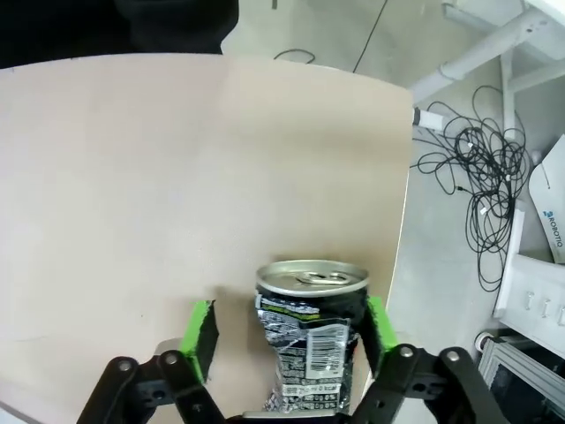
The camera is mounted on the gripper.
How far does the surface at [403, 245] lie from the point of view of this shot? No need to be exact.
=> About 103 centimeters
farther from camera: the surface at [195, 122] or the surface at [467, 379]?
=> The surface at [195, 122]
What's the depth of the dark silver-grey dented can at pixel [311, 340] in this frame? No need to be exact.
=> About 12 centimeters
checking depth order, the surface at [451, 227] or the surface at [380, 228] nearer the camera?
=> The surface at [380, 228]
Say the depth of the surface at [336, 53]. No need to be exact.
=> About 101 centimeters
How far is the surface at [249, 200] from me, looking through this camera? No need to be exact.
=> About 16 centimeters
